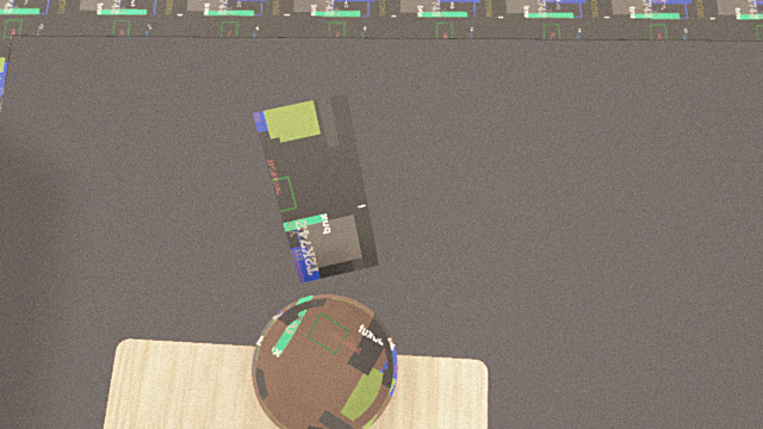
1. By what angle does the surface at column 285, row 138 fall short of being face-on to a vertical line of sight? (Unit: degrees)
50
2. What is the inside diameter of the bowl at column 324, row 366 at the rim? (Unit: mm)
129
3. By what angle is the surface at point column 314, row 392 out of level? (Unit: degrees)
0
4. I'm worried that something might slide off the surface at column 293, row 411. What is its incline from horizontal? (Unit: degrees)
41
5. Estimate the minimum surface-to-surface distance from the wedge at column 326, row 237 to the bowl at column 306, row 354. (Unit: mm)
34
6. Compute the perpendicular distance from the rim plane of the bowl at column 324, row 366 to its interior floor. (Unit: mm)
31
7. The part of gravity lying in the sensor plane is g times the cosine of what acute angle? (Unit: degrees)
74
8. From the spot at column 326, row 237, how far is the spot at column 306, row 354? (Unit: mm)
116
